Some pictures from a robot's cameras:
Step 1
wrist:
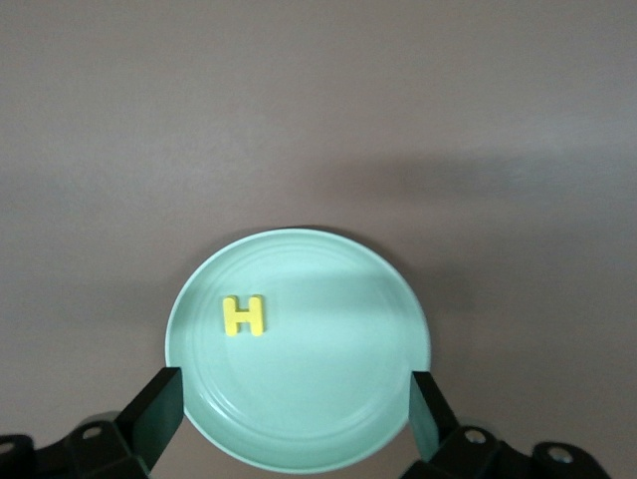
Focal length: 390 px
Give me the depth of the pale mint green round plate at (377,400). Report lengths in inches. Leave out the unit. 12
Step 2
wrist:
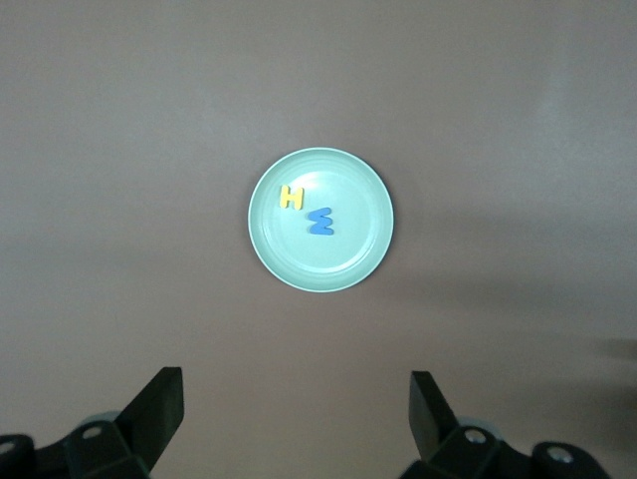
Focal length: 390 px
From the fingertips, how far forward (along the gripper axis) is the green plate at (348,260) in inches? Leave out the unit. 15
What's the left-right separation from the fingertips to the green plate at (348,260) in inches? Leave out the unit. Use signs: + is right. +2
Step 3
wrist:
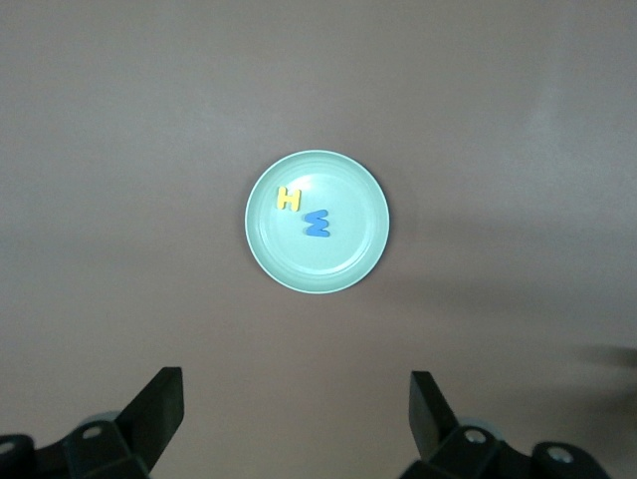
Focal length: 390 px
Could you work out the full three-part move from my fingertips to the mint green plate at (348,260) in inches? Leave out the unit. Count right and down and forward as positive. [+2, +0, +16]
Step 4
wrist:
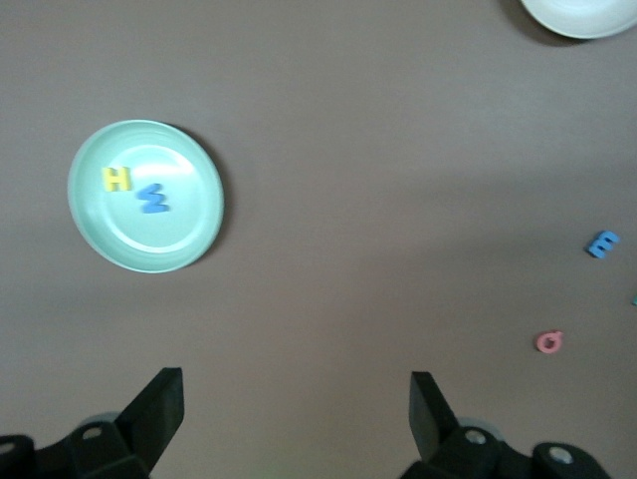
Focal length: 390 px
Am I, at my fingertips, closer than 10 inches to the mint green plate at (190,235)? No.
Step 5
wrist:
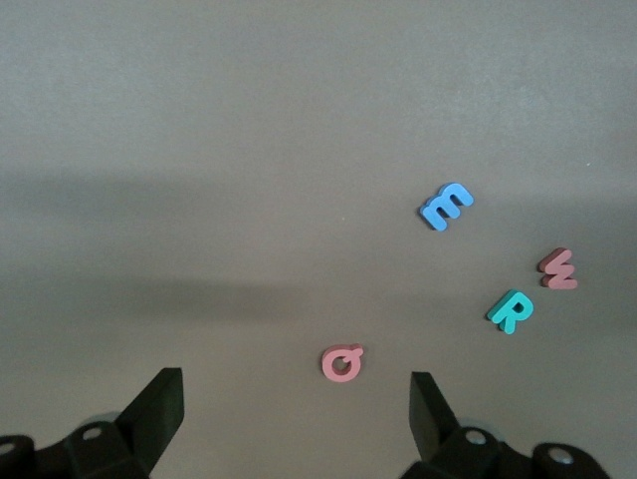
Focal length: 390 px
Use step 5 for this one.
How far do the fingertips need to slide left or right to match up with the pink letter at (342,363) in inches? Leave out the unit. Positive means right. +1
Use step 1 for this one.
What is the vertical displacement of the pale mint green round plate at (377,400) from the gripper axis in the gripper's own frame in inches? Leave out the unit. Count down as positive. +3
